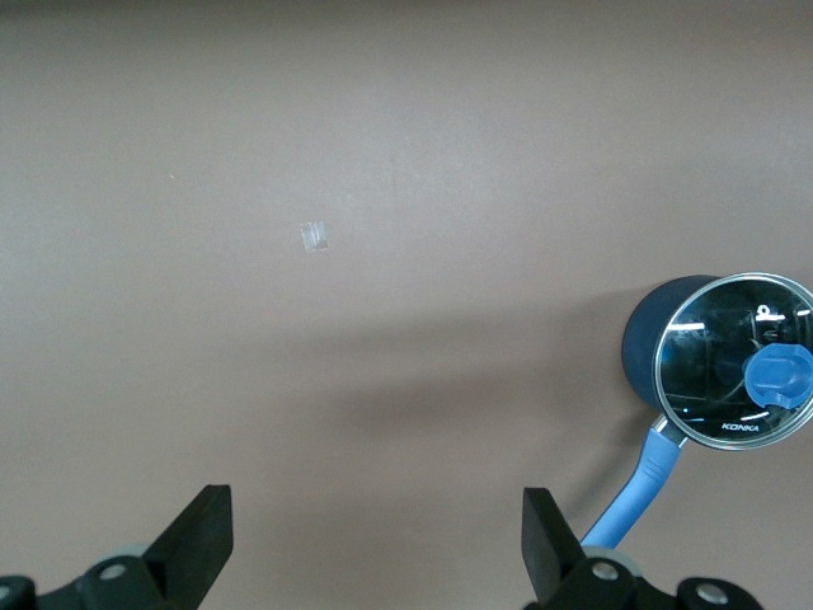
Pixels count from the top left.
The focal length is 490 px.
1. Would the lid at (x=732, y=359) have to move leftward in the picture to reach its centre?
Yes
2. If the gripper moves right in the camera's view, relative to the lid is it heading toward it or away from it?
Toward it
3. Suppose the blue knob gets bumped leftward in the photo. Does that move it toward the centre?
Yes
